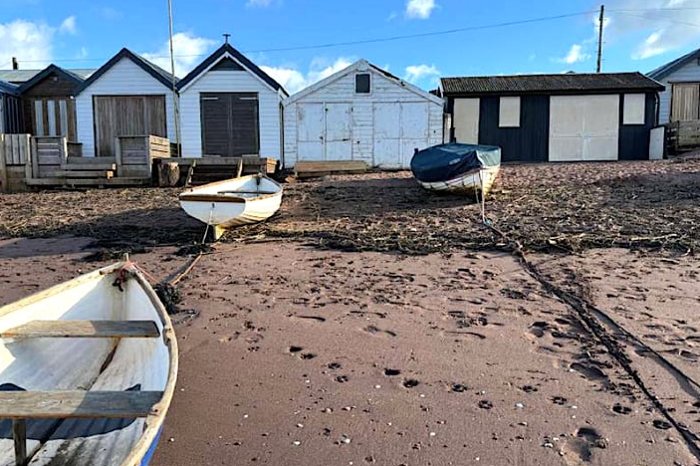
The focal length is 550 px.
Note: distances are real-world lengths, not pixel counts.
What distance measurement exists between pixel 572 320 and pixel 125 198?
12691 mm

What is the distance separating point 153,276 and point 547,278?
5.04 meters

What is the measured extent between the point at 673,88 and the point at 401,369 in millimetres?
24837

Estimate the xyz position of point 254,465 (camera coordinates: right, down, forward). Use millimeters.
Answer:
(-534, 1296, 3093)

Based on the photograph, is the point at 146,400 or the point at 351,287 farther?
the point at 351,287

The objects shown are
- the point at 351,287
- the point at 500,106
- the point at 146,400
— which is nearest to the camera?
the point at 146,400

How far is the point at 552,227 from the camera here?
9747 mm

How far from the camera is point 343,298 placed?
6.17 meters

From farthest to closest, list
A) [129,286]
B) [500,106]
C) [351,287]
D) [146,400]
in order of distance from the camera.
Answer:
[500,106] → [351,287] → [129,286] → [146,400]

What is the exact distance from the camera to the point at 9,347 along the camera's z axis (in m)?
3.90

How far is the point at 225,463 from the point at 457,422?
144 cm

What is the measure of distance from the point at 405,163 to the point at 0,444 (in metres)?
18.0

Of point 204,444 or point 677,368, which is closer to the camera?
point 204,444

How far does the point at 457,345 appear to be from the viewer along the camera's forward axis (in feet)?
15.6

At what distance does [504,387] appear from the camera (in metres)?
3.96

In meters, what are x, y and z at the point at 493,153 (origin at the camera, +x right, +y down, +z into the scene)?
(3.42, -1.89, 13.21)

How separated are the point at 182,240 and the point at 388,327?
18.2ft

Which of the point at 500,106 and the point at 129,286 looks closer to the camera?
the point at 129,286

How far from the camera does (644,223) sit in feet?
32.0

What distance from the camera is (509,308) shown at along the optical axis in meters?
5.70

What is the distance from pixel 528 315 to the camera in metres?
5.47

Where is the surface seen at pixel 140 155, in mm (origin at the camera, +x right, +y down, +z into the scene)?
(-6703, -2475, 17626)

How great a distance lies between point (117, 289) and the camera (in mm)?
5012
